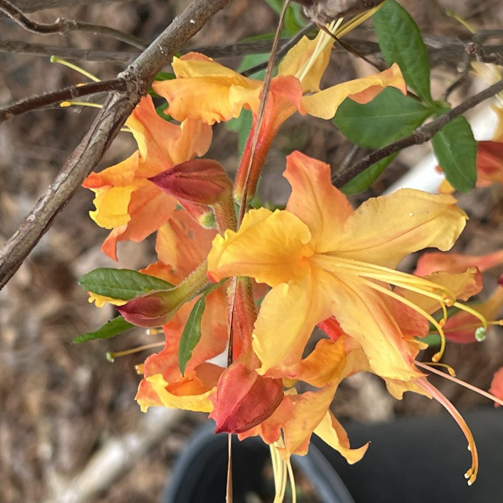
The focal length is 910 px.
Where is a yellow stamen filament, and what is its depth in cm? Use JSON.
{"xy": [398, 282], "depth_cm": 17.0}
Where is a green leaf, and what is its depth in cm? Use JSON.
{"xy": [381, 118], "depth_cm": 21.8}
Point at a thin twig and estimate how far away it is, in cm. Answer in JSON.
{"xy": [280, 51], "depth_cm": 21.5}
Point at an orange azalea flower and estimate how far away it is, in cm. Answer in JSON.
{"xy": [337, 266], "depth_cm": 17.2}
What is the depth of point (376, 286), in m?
0.17
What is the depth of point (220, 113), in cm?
16.9
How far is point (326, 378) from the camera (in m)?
0.17
